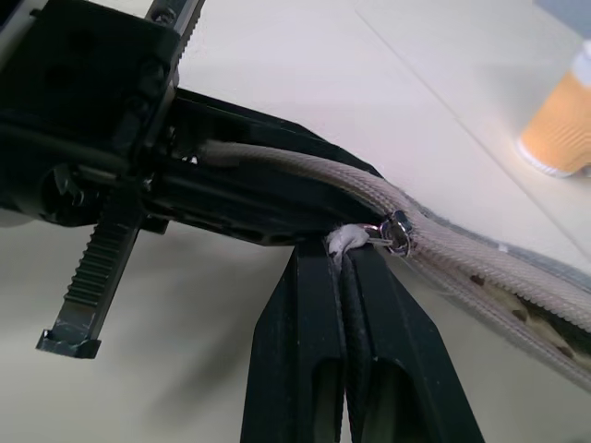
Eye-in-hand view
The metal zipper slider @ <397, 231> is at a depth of nine centimetres.
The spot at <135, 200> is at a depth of nine centimetres.
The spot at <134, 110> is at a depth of eight centimetres.
